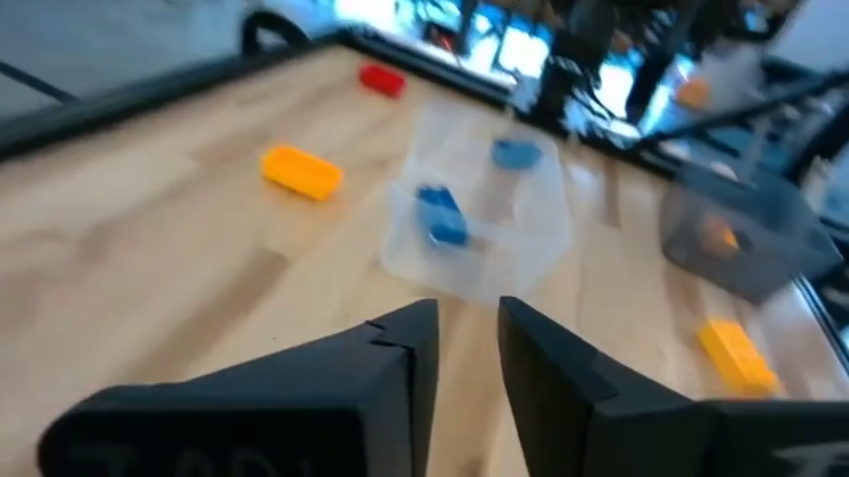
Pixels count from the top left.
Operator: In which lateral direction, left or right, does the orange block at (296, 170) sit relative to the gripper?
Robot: left
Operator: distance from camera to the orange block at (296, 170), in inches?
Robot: 15.3 inches
